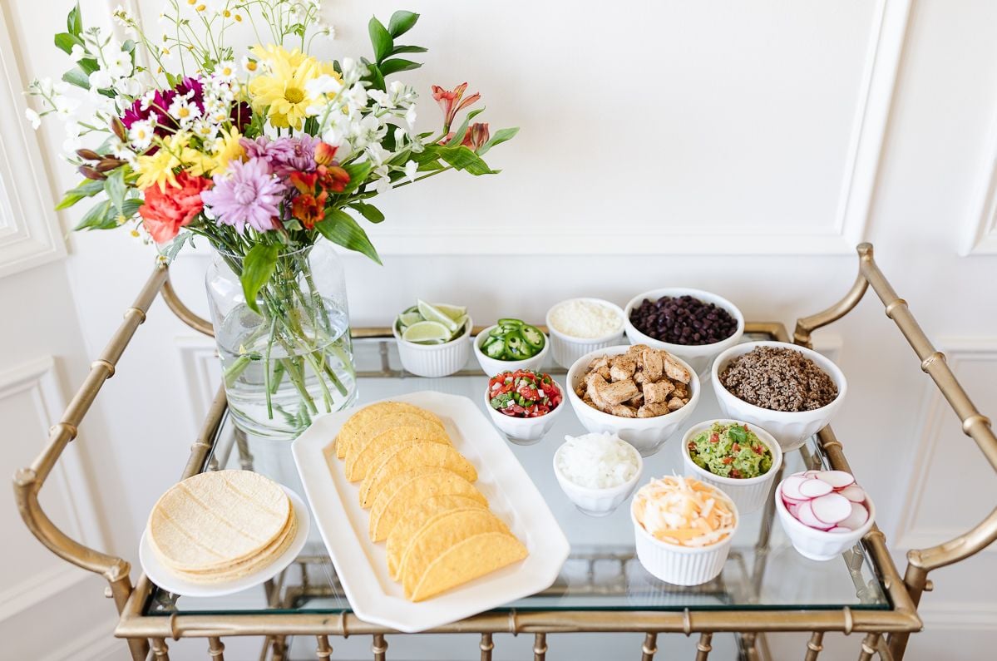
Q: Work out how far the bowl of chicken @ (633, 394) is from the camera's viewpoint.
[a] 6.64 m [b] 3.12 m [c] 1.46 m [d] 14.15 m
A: [c]
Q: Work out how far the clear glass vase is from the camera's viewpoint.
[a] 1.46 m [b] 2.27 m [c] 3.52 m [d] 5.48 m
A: [a]
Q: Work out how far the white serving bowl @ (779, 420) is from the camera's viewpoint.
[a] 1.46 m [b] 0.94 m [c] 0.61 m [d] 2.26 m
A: [a]
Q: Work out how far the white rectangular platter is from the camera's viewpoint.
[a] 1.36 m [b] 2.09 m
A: [a]
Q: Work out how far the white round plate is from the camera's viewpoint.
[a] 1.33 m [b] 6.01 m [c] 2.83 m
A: [a]
